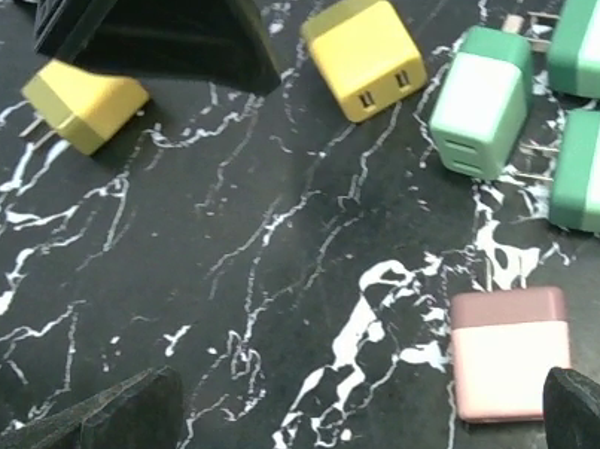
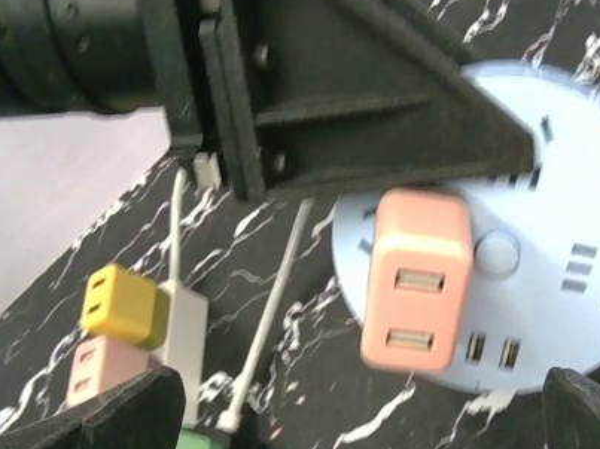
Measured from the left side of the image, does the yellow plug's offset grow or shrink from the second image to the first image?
grow
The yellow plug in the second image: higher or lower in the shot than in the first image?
lower
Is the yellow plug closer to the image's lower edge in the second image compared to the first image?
yes
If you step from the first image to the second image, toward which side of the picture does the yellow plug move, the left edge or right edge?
left edge
